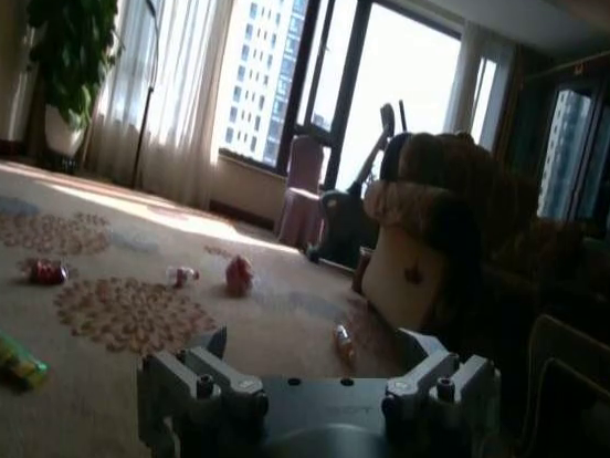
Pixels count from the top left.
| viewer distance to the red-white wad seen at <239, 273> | 1.86 metres. |
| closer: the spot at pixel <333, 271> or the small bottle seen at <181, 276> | The small bottle seen at <181, 276>. |
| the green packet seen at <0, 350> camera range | 0.85 metres. |
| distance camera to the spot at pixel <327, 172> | 4.30 metres. |
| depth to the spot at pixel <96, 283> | 1.41 metres. |
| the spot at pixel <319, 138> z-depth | 4.24 metres. |
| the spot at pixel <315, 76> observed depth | 3.97 metres. |
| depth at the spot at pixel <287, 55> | 4.12 metres. |
